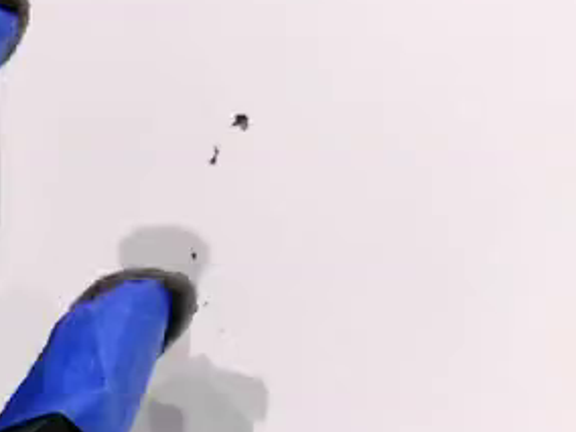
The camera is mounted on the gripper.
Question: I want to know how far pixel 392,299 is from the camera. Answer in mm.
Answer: Its depth is about 135 millimeters.

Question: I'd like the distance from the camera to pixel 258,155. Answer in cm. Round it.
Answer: 15 centimeters from the camera.

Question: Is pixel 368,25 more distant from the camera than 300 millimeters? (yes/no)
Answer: no

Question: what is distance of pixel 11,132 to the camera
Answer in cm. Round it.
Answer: Depth: 17 centimeters.

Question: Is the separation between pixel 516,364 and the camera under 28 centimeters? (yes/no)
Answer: yes

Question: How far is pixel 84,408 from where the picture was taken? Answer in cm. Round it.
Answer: 10 centimeters from the camera.

